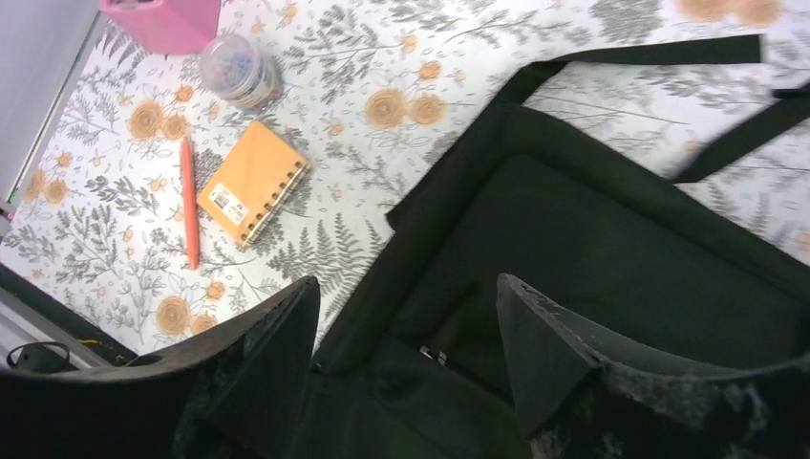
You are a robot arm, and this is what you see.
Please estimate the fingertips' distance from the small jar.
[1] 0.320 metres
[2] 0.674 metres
1
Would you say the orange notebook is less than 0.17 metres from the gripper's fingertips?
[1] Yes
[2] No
2
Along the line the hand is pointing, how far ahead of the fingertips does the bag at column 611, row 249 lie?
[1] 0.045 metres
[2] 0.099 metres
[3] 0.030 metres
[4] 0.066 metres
4
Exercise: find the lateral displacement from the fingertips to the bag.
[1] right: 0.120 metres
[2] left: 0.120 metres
1
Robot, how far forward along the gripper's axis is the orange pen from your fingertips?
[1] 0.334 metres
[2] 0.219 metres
2
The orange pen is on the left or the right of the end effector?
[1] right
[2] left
2
